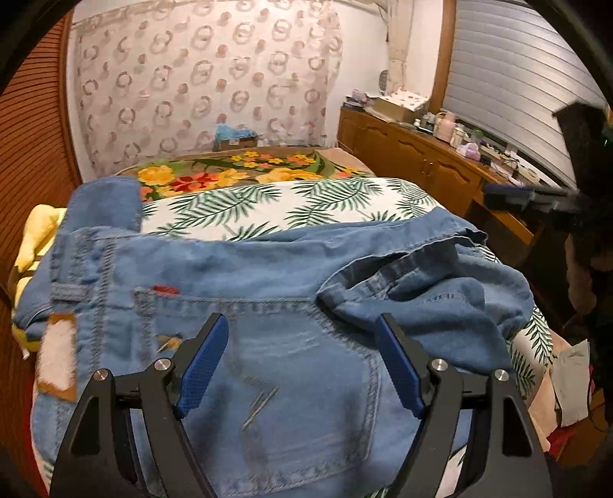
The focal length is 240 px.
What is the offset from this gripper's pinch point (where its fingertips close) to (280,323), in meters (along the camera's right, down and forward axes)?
(-0.014, 0.010, 0.028)

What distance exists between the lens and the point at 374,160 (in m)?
1.591

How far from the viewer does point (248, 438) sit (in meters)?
0.108

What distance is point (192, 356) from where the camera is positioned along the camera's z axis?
77 millimetres

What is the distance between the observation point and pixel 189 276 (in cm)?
16.1

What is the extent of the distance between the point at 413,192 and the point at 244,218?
1.068 feet

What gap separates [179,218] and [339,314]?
241 millimetres

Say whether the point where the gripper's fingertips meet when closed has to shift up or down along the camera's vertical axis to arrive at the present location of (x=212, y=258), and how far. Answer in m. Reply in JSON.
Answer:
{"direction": "up", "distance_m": 0.034}

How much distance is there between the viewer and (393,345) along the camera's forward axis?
0.088 metres

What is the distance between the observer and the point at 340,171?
1.041 metres

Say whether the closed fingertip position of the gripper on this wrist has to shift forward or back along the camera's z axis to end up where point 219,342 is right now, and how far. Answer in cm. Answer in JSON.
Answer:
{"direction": "back", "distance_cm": 3.1}

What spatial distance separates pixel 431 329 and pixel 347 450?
0.339ft

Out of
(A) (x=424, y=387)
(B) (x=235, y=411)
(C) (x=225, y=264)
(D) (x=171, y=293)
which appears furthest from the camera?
(C) (x=225, y=264)

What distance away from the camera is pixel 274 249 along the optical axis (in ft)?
0.641

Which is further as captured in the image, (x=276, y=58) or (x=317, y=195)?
(x=276, y=58)

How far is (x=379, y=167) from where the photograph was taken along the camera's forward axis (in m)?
1.557

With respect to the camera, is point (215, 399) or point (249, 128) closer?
point (215, 399)

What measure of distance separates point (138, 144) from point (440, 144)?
2.055m

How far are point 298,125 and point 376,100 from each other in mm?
659

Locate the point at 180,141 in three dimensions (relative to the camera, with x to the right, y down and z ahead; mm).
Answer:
(-886, -857, 1428)

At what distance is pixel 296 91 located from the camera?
1.501m

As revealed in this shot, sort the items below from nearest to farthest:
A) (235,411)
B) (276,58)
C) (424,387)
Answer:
(424,387) → (235,411) → (276,58)

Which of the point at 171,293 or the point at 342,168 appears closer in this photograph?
the point at 171,293

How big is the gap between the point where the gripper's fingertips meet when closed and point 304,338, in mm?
32

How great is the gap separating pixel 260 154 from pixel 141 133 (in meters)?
1.024

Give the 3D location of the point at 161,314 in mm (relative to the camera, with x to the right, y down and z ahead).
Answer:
(-94, 39, 138)

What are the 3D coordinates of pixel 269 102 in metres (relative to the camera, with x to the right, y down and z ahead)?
(-0.238, -1.173, 1.492)
